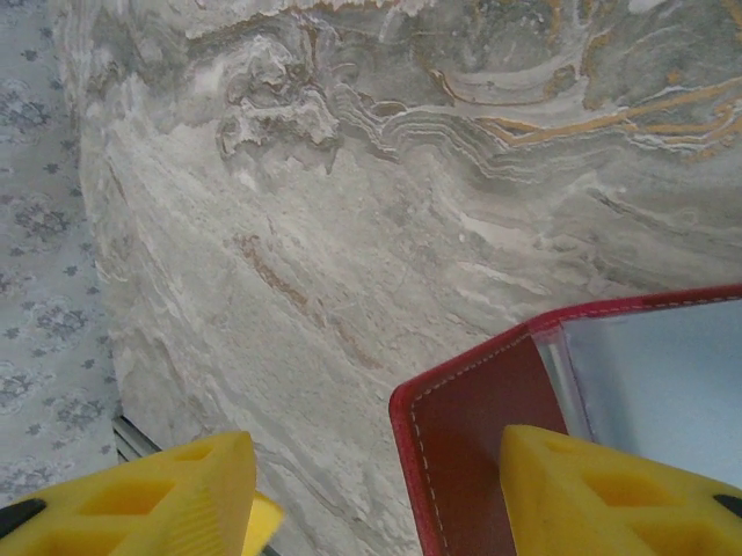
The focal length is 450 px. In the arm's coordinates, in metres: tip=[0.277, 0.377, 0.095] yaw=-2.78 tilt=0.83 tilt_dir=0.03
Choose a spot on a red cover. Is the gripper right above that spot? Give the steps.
Red cover: pixel (452, 411)
Where the gripper would land: (540, 357)
Error right in the image ≈ 0.011 m (measured in the arm's xy plane; from this camera angle, the point appears left of the landing spot)
Error up in the image ≈ 0.009 m (measured in the arm's xy plane; from this camera angle, the point appears below the landing spot)
Image right, in the arm's axes = (cos(yaw), sin(yaw)) = (cos(-2.78), sin(-2.78)) = (-0.935, -0.354)
Image up, in the arm's axes = (-sin(yaw), cos(yaw)) = (0.354, -0.935)
Move = error right × image right + error up × image up = 0.011 × (-0.935, -0.354) + 0.009 × (0.354, -0.935) = (-0.007, -0.012) m
Goal = tip + move = (0.277, 0.377) + (-0.007, -0.012) = (0.270, 0.365) m
Distance to move = √((-0.007)² + (-0.012)²) = 0.014 m
Lined up (within 0.02 m)? 0.014 < 0.02, so yes
